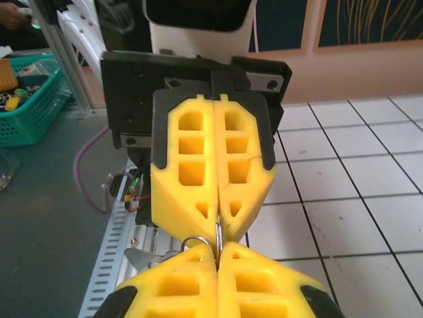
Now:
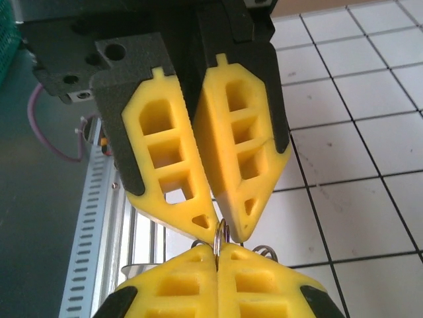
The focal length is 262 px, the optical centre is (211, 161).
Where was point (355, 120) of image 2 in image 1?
[364, 198]
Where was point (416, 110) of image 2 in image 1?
[419, 192]
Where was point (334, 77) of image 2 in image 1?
[341, 158]
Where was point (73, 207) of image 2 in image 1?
[89, 259]
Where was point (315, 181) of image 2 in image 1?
[329, 253]
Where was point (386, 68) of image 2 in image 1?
[387, 153]
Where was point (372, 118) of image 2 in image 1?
[379, 196]
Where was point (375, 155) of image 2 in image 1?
[385, 231]
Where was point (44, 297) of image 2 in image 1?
out of view
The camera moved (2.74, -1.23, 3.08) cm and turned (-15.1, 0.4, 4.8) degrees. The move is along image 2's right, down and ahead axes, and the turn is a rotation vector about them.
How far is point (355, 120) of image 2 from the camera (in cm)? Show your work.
In image 1: (364, 198)
Lens distortion: small
Corrected for the turn = (364, 198) rotated by (15.1, -0.4, -4.8) degrees = (362, 116)
Disparity in x = 362 − 355 = 7 px, too small to triangulate
Depth by eye ≈ 40.4 cm
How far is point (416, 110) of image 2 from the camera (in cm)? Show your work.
In image 1: (419, 192)
Lens distortion: small
Corrected for the turn = (419, 192) rotated by (15.1, -0.4, -4.8) degrees = (418, 105)
Disparity in y = 105 − 110 = -5 px, too small to triangulate
Depth by eye ≈ 40.1 cm
